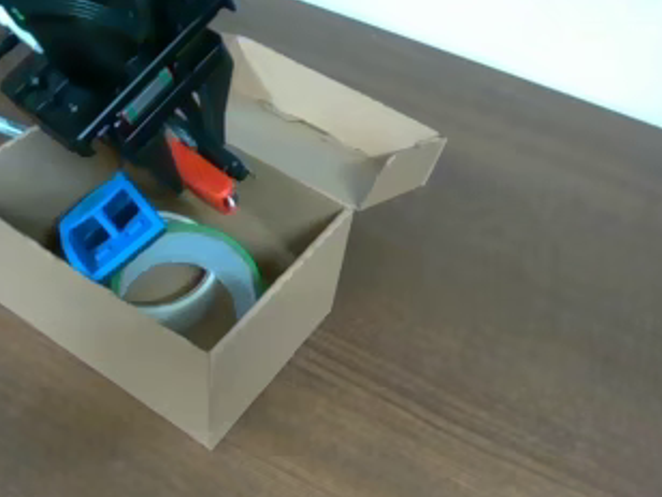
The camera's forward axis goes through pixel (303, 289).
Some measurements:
> If the camera's axes are x forward, y right, z down, what are the coordinates of the white tape roll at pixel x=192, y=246 relative to the camera, in cm?
42.0, -6.7, -2.6
